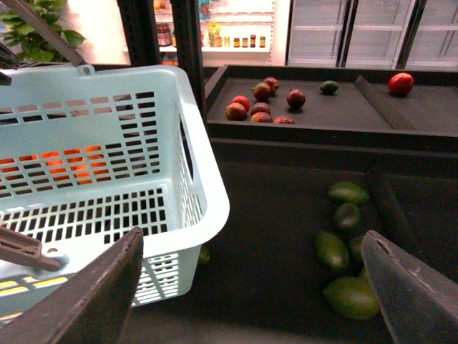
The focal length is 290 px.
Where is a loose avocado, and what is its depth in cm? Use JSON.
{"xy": [333, 251], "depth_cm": 53.6}
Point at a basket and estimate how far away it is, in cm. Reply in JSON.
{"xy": [200, 186], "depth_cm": 24.3}
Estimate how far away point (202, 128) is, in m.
0.295
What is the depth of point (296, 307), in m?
0.479
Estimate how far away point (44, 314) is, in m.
0.061
